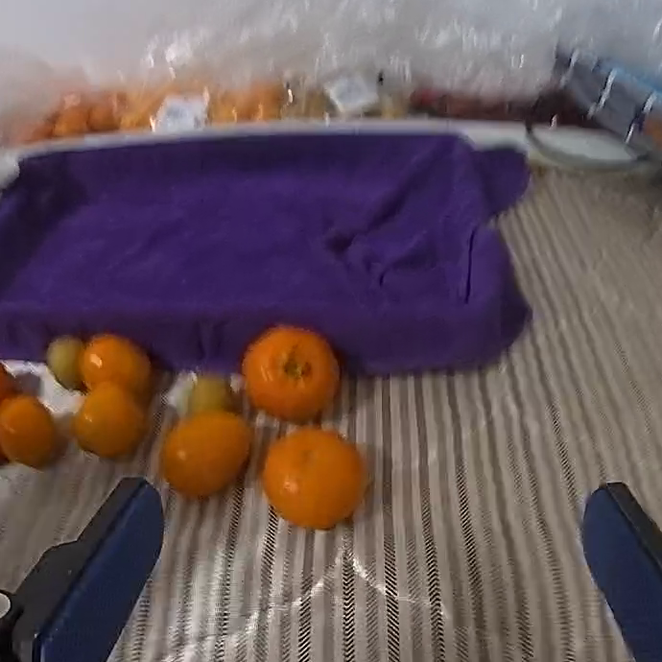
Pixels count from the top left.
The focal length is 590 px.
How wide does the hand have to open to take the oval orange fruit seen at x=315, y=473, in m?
Close to 0.040 metres.
